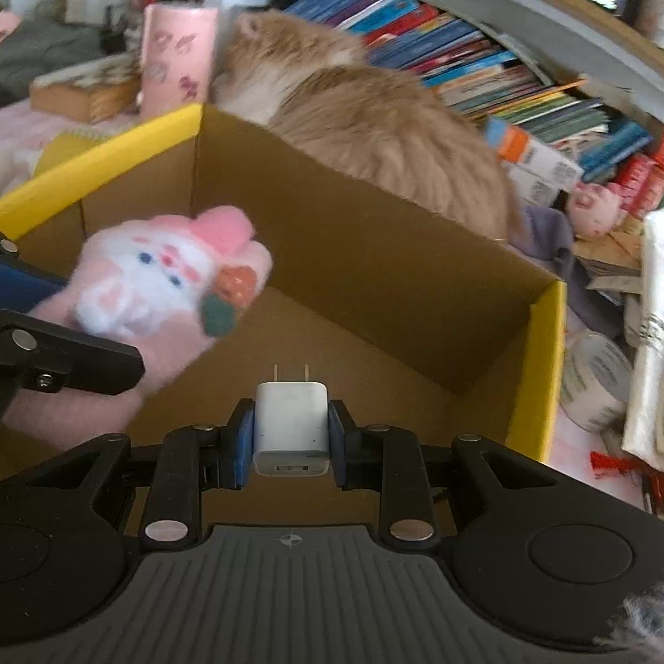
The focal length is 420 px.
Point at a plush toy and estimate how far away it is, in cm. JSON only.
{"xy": [168, 279], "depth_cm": 13.8}
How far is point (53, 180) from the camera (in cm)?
16.7
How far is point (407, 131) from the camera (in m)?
0.326
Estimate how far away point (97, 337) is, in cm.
11.6
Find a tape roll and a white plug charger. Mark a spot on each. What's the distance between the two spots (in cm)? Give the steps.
Tape roll: pixel (597, 379), depth ~ 27.4 cm
White plug charger: pixel (291, 421), depth ~ 12.5 cm
Offset in the image plane ~ 25.9 cm
Depth offset = 27.4 - 12.5 = 14.9 cm
Total distance = sqrt(offset in the image plane**2 + depth offset**2) = sqrt(25.9**2 + 14.9**2) = 29.9 cm
